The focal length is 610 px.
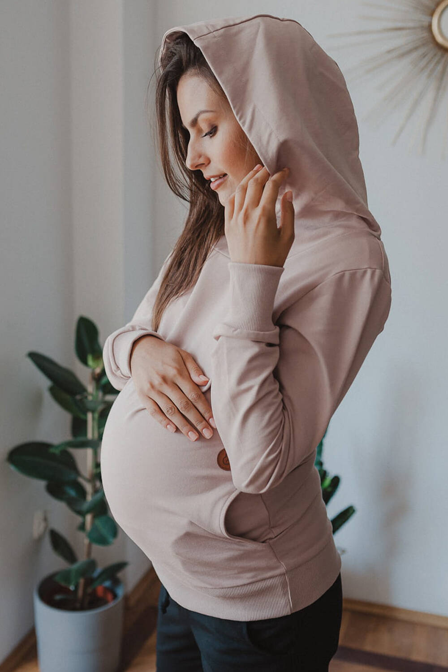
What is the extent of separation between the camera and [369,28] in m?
1.87

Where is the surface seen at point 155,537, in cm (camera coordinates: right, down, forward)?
(-10, 30, 90)

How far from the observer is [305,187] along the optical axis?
83 centimetres

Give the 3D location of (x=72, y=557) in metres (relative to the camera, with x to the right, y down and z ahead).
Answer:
(-0.46, 0.67, 1.86)

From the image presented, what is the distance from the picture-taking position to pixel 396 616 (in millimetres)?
2160

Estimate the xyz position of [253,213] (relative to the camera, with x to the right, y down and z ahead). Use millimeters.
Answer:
(37, -150, 753)

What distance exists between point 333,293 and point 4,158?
46.9 inches

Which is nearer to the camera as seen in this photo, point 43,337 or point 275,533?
point 275,533

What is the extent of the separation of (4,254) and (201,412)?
1028mm

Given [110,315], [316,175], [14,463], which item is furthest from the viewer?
[110,315]

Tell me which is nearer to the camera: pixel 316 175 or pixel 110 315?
pixel 316 175

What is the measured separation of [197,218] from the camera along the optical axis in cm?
107

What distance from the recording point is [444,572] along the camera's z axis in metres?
2.09

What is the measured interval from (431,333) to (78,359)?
3.80 ft

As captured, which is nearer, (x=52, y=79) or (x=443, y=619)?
(x=52, y=79)

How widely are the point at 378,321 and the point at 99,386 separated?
3.83 ft

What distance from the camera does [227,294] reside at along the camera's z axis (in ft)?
3.01

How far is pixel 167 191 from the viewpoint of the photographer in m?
2.12

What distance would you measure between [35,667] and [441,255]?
177 centimetres

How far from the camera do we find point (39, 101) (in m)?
1.75

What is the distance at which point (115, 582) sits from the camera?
6.22ft

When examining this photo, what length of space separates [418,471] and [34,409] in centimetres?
127

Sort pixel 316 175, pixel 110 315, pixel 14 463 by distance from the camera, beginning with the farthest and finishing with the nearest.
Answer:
pixel 110 315 → pixel 14 463 → pixel 316 175
